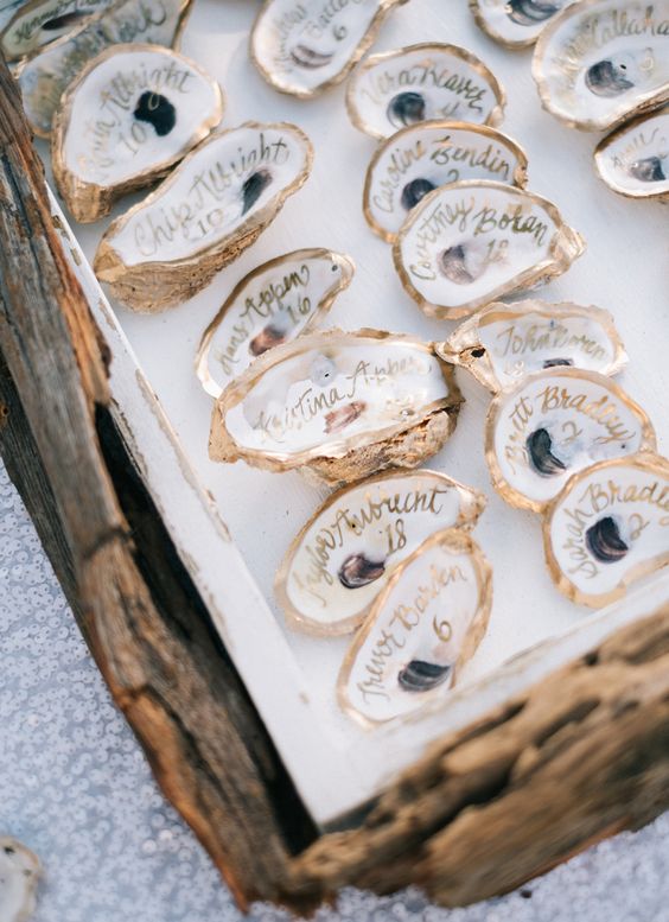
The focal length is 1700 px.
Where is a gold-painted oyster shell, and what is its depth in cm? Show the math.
Location: (337, 406)
Opposite edges: (211, 423), (458, 389)
Size in pixels = √((458 − 211)² + (423 − 389)²) = 249 px
True size ≈ 9.1 cm
Depth = focal length × true size / size in pixels = 1700 × 9.1 / 249 = 62.1 cm
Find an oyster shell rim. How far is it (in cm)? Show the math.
Location: (335, 446)
Opposite edges: (211, 430), (453, 370)
Size in pixels = √((453 − 211)² + (430 − 370)²) = 249 px
True size ≈ 8.9 cm
Depth = focal length × true size / size in pixels = 1700 × 8.9 / 249 = 60.8 cm
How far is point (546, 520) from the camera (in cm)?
59.1
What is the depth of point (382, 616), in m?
0.579
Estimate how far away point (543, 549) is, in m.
0.595
